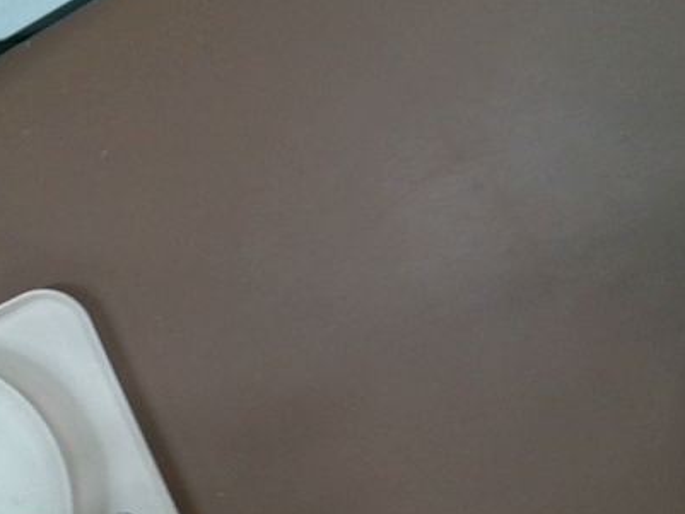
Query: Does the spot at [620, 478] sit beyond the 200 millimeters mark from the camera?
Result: Yes.
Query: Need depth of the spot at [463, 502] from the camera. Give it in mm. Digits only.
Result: 416
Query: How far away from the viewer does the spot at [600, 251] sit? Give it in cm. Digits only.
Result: 43.6
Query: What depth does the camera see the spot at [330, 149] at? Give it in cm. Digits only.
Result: 43.7
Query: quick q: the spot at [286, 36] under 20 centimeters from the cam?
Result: No.
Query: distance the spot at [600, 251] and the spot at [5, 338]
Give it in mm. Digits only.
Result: 388
